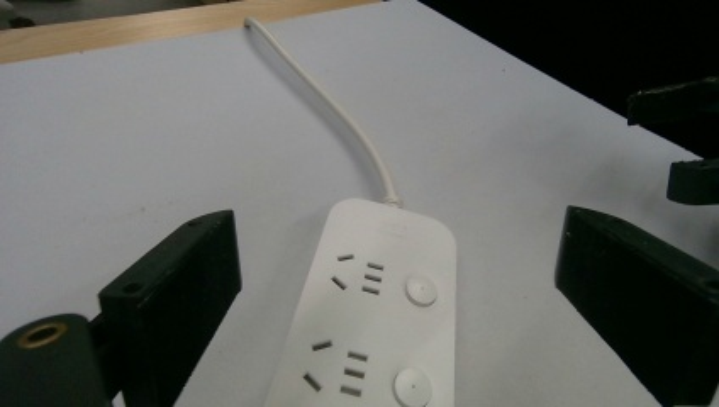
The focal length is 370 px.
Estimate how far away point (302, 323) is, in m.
0.145
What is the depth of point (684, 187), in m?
0.181
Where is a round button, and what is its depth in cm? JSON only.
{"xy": [412, 385], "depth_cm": 13.6}
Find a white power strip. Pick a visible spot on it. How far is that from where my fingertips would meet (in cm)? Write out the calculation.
Where the fingertips would meet: pixel (391, 228), depth ≈ 11.4 cm
White power strip: pixel (368, 356), depth ≈ 14.1 cm
Ahead = object depth − fingertip depth = 14.1 − 11.4 = 2.7 cm
Right of the fingertips ≈ -0.6 cm
Down from the fingertips ≈ 5.1 cm
Distance = √(ahead² + right² + down²) = √(2.7² + (-0.6)² + 5.1²) = 5.8 cm
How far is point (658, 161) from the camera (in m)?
0.333
